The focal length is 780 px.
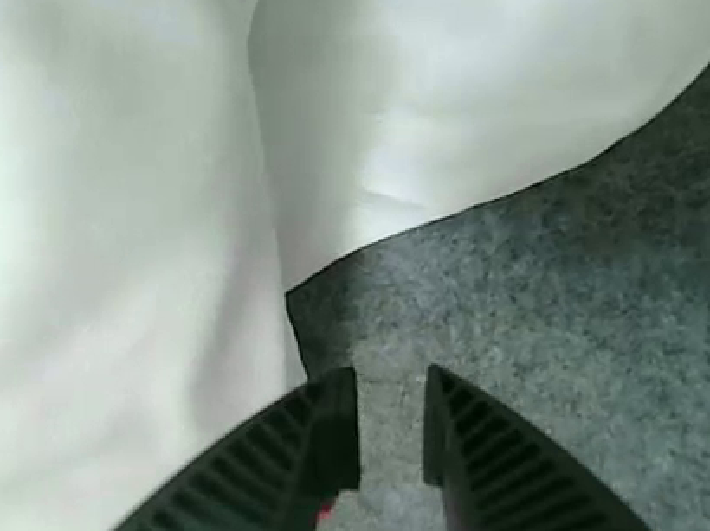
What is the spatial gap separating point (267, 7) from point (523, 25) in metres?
0.049

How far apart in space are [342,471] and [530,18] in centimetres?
8.9

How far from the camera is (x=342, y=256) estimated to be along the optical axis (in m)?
0.173

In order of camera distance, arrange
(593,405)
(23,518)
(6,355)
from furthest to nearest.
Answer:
1. (593,405)
2. (23,518)
3. (6,355)

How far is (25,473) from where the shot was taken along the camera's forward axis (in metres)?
0.134

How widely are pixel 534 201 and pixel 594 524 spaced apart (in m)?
0.090

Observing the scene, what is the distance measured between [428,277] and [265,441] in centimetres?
7.1

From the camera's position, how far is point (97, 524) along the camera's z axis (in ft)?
0.480

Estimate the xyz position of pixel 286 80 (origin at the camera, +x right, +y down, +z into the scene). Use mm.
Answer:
(-14, -37, 158)

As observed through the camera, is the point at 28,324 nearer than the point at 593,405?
Yes

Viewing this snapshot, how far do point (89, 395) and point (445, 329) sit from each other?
0.076 meters

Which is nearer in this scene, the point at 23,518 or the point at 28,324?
the point at 28,324

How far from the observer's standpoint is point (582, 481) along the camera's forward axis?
9.0cm

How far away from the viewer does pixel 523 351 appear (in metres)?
0.167

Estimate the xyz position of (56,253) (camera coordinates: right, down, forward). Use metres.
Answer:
(-0.041, -0.002, 0.110)

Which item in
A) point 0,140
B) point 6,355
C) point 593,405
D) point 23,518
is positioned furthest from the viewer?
point 593,405

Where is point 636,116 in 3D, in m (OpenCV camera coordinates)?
(0.054, -0.029, 0.148)

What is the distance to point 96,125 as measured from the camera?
101 millimetres

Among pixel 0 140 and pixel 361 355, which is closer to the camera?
pixel 0 140

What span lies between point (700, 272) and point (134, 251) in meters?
0.108

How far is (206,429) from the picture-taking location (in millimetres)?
141

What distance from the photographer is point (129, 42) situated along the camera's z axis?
0.097m

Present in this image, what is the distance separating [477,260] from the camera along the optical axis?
0.167m
